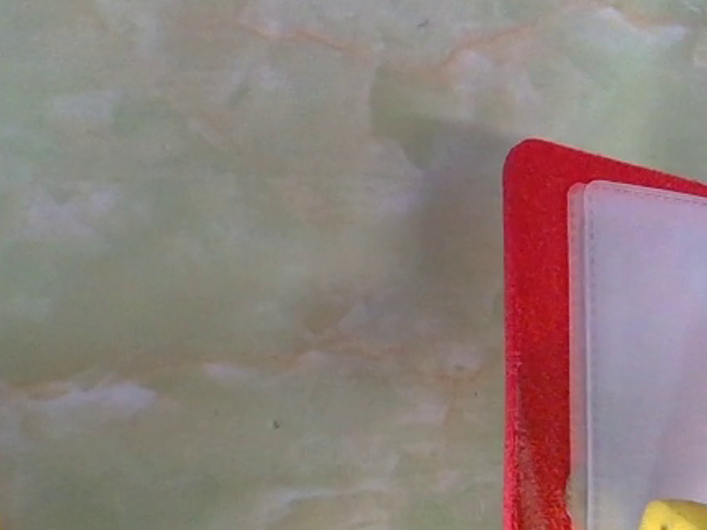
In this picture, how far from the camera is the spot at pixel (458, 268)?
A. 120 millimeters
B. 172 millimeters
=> A
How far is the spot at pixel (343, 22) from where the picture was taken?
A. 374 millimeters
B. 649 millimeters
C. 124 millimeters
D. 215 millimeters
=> C
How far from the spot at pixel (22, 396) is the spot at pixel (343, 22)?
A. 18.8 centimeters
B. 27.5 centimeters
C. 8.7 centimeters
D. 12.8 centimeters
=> C
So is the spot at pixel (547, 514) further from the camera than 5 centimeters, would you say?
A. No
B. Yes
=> B
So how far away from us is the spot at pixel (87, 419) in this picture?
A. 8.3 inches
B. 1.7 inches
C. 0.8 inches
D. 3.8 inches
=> D
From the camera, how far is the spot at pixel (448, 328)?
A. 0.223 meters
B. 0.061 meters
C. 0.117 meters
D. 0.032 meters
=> C
